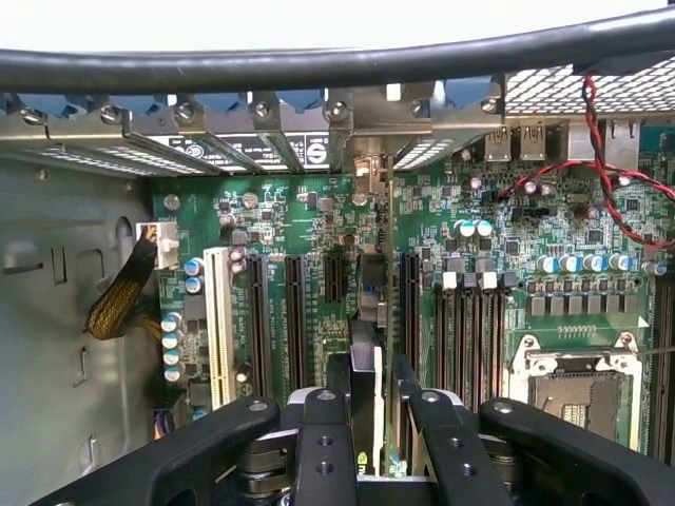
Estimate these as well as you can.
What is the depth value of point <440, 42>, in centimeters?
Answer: 7.0 centimeters
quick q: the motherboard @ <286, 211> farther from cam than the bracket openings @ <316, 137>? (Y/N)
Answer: Y
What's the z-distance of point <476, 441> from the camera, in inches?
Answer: 3.4 inches
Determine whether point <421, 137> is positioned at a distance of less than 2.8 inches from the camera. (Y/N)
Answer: N
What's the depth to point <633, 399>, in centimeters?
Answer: 23.5 centimeters
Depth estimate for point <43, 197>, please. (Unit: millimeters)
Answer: 148 millimeters
